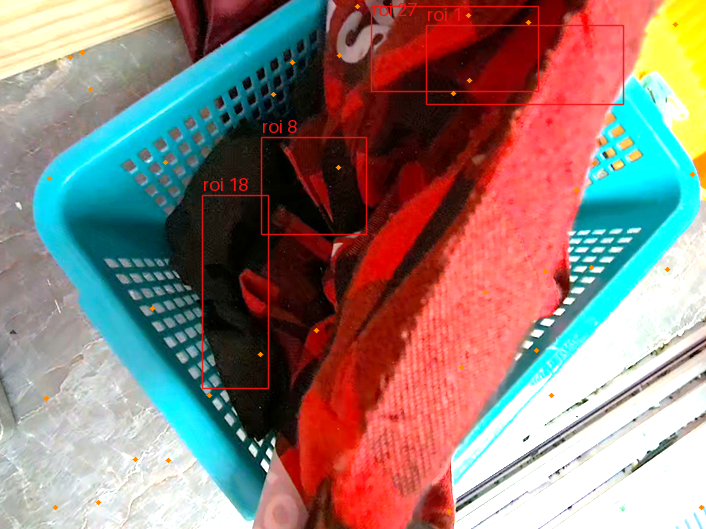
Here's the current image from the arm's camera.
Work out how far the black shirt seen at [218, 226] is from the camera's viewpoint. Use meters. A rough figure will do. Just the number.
0.22

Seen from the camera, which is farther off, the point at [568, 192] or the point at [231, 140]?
point at [231, 140]

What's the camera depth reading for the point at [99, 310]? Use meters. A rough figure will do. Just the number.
0.20

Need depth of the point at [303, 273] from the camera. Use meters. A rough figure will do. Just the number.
0.25

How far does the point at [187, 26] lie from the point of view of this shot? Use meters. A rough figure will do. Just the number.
0.25

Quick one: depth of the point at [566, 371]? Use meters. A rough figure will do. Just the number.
0.36

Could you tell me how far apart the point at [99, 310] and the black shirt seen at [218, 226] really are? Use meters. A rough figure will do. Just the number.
0.07

